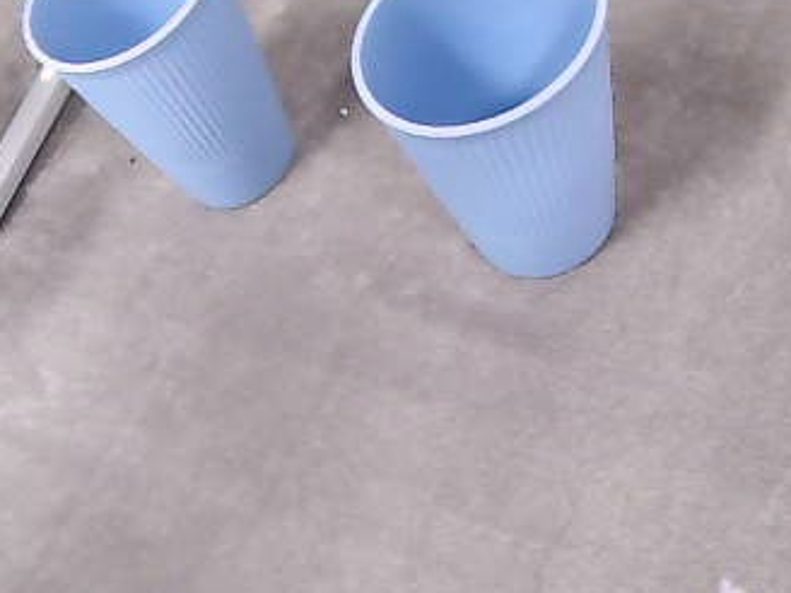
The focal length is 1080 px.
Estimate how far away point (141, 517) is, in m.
0.444
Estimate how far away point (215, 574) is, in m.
0.421
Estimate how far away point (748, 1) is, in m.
0.442
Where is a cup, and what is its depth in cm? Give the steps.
Position in the image: (133, 13)
Edge pixels: (87, 99), (252, 31)
Size in pixels = √((252 - 87)² + (99 - 31)²) = 178 px
Physical size ≈ 6.9 cm
Depth = focal length × physical size / size in pixels = 1080 × 6.9 / 178 = 41.9 cm
